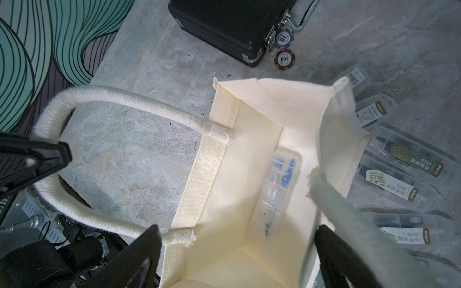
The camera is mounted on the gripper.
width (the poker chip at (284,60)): 4.1 cm.
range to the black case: 29.0 cm.
